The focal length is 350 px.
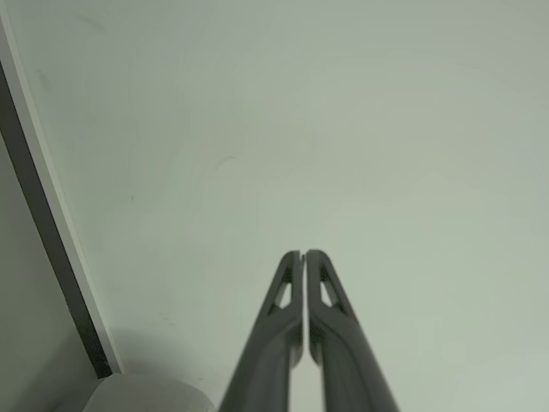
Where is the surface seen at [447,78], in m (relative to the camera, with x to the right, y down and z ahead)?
(0.265, -0.195, 0.534)

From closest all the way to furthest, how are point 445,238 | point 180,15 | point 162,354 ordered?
point 180,15, point 445,238, point 162,354

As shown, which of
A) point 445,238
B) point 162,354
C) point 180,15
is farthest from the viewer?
point 162,354

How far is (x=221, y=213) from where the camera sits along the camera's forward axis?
0.650m

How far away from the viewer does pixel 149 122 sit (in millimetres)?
594

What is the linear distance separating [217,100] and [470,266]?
559 mm

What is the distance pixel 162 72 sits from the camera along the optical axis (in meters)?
0.563

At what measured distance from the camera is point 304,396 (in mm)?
783

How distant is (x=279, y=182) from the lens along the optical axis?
62.0 cm

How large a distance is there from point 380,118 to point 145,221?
456mm

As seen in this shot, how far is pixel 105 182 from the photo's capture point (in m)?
0.642

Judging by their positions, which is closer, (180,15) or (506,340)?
(180,15)

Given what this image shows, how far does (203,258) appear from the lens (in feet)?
2.268

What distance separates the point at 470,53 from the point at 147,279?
699 millimetres

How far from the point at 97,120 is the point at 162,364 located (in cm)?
56.0

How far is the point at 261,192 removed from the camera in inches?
24.76

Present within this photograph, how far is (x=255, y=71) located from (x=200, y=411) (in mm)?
635

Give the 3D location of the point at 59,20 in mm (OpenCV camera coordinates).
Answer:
(-316, -273, 543)

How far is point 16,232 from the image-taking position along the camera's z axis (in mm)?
634

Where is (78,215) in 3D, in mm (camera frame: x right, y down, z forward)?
(-365, 18, 672)

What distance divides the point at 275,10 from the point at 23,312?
67.1 centimetres

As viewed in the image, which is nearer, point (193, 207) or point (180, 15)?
point (180, 15)

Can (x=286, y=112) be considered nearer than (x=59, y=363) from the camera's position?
Yes
